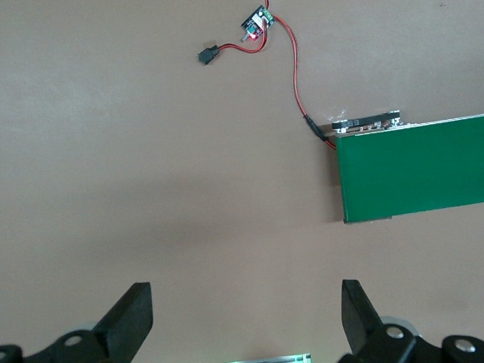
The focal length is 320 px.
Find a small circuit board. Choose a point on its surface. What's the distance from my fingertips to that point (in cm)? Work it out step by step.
Where the fingertips would meet: at (249, 288), depth ≈ 16.4 cm
Small circuit board: at (261, 17), depth ≈ 55.3 cm
Forward = object depth − fingertip depth = 55.3 − 16.4 = 38.9 cm
Right of the fingertips ≈ -0.2 cm
Down from the fingertips ≈ -31.8 cm
Distance = √(forward² + right² + down²) = √(38.9² + (-0.2)² + (-31.8)²) = 50.2 cm
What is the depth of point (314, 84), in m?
0.58
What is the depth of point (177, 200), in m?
0.62
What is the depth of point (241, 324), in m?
0.68
